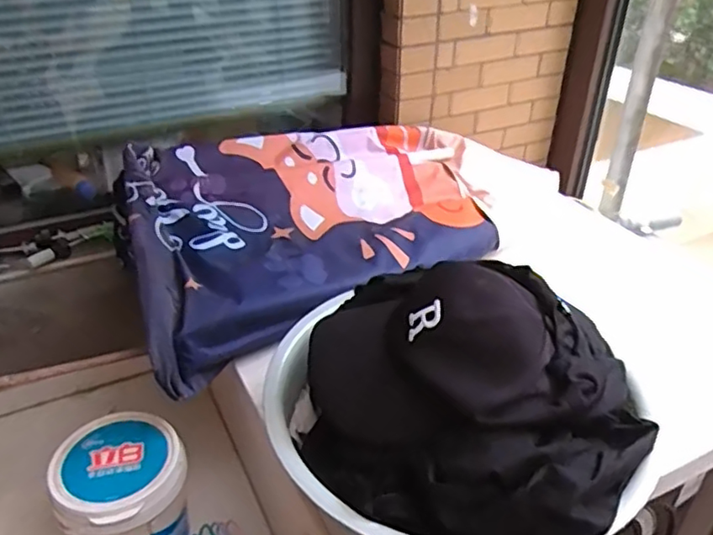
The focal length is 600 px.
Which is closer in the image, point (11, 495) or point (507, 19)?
point (11, 495)

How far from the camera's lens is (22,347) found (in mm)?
1128

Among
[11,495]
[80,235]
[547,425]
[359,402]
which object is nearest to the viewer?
[547,425]

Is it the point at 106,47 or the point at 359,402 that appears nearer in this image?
the point at 359,402

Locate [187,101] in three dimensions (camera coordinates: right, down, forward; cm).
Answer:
(-43.0, -42.1, 152.5)

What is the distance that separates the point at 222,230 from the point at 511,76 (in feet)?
2.317

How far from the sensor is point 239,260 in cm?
90.9

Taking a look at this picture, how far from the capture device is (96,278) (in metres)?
1.072

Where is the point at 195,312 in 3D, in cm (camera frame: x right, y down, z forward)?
(-22.2, 6.2, 82.0)

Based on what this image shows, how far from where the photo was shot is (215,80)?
5.218 feet

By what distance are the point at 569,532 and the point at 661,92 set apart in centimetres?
193.8

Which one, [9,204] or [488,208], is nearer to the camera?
[488,208]

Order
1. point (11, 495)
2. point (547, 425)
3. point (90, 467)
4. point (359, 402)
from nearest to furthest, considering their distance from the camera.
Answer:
point (547, 425)
point (359, 402)
point (90, 467)
point (11, 495)

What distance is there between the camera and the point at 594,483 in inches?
18.60

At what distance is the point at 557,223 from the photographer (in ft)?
3.942

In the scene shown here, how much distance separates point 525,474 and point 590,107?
1053mm

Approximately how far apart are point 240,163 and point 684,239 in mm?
1402

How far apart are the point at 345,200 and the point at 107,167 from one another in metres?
0.477

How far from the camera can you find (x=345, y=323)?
0.623m

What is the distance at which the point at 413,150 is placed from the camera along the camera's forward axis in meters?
1.159

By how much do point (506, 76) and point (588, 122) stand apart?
0.223 metres

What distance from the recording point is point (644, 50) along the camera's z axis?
1.236 meters

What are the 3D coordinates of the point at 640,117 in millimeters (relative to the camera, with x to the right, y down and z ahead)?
(600, -317, 1311)
